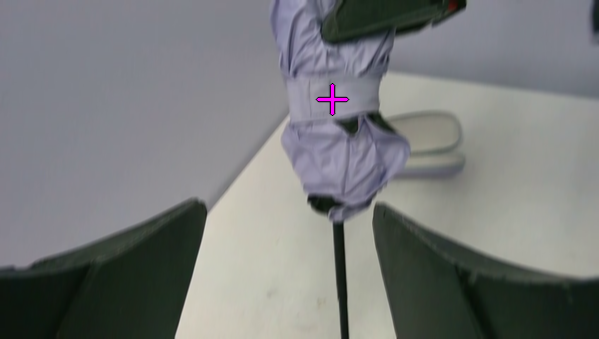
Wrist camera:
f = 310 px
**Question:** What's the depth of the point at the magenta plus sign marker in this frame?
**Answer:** 8.3 inches

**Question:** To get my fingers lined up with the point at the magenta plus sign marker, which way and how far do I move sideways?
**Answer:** Right: 1.1 inches

